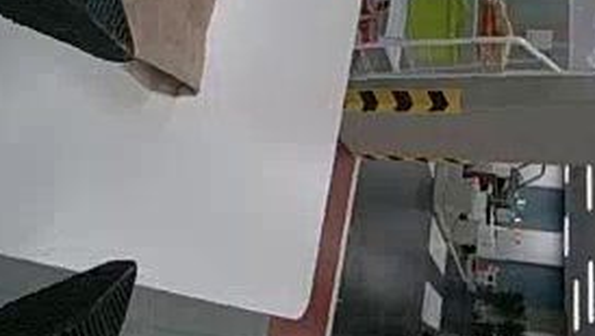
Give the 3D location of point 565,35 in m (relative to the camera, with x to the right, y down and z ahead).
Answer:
(1.349, -0.667, 2.301)

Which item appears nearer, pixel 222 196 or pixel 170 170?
pixel 170 170

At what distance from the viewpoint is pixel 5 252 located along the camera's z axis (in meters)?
0.284

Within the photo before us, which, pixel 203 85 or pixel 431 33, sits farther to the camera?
pixel 431 33

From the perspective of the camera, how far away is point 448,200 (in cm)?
703.8

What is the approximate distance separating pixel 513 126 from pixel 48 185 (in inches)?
101.71

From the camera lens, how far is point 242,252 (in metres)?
0.521

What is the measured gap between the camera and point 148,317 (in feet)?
5.027

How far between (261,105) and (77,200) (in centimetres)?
26.4

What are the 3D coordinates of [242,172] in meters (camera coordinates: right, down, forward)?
(-0.059, 0.004, 0.513)

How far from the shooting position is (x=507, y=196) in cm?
1118.3

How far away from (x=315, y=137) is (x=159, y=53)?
0.356 meters

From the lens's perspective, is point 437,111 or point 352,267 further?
point 352,267

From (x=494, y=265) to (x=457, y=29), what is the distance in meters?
12.642

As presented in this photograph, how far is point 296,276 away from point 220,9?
0.366 m

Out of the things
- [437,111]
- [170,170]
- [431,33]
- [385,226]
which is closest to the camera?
[170,170]

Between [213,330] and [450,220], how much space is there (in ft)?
21.222

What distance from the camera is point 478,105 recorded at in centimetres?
238.5

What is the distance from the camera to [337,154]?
123.92 inches

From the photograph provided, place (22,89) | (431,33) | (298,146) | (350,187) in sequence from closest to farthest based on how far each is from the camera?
(22,89) < (298,146) < (431,33) < (350,187)

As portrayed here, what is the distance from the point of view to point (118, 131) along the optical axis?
1.159 ft

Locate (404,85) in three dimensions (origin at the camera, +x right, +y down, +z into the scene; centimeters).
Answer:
(58.2, -44.7, 252.4)

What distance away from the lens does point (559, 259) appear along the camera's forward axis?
40.306 feet
